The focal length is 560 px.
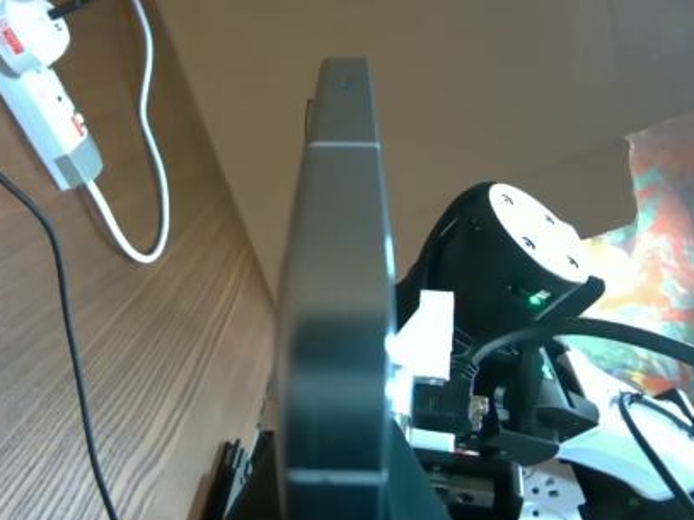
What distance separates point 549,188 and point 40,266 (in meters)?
0.753

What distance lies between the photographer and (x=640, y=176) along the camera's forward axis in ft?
7.553

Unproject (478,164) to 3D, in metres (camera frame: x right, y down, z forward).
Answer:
(0.208, -0.153, 0.885)

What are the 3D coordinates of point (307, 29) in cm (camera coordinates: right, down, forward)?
(-5.9, -34.3, 81.6)

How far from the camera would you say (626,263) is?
244.7cm

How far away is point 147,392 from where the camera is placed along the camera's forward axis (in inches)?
20.44

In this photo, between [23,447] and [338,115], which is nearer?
[338,115]

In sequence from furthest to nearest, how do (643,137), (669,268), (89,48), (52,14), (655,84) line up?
1. (669,268)
2. (643,137)
3. (655,84)
4. (89,48)
5. (52,14)

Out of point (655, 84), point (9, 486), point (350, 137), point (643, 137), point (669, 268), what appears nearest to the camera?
point (350, 137)

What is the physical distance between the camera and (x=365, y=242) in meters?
0.063

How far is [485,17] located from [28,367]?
0.731 meters

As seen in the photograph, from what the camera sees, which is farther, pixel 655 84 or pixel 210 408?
pixel 655 84

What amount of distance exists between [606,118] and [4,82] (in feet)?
2.639

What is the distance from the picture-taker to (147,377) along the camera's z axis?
526 millimetres

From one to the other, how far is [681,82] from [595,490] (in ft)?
2.222

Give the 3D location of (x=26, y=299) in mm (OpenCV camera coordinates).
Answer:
(-233, 28, 395)

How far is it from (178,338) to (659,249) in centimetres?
238.2

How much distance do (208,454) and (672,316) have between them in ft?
8.320

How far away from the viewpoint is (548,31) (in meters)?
0.802

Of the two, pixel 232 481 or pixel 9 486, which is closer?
pixel 9 486

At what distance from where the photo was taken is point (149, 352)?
542 millimetres

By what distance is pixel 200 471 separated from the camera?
22.65 inches

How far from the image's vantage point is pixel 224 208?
0.870 metres
